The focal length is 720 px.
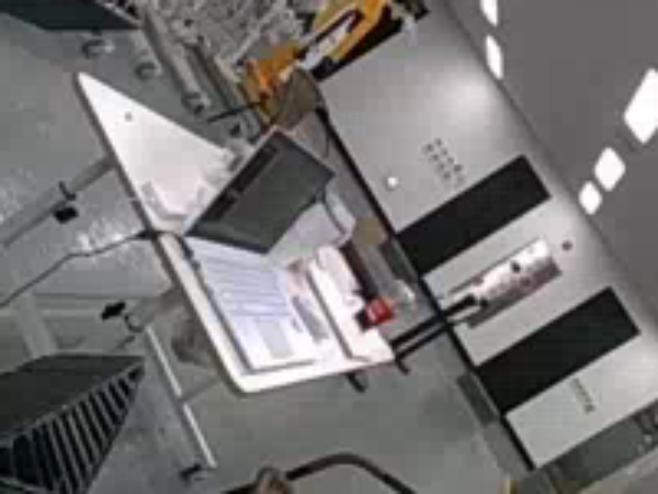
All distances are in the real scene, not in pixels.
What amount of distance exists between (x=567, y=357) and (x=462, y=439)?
9.571 ft

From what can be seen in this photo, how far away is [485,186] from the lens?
923.7 cm

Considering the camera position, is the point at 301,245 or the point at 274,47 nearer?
the point at 301,245

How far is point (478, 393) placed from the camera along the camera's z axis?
30.674 ft

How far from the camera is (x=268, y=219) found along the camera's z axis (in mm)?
1375

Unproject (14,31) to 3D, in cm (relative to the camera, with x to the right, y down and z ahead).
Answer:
(-125.3, -87.0, 290.6)

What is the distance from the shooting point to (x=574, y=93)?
21.939 feet

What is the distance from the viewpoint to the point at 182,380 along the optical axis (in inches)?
100.15

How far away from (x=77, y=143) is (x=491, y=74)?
720.0 centimetres

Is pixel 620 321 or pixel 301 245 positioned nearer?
pixel 301 245

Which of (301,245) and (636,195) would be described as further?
(636,195)

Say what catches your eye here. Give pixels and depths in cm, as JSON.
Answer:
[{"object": "pale wall", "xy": [429, 126], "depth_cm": 922.4}, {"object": "laptop", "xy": [264, 192], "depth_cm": 127.1}]

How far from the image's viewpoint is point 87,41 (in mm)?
3490

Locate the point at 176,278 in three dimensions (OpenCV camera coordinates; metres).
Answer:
(-0.221, 0.043, 1.080)

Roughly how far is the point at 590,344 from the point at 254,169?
897.3cm

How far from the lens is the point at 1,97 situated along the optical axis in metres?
2.557

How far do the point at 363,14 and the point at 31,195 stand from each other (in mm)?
4741

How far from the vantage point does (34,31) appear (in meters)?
3.069
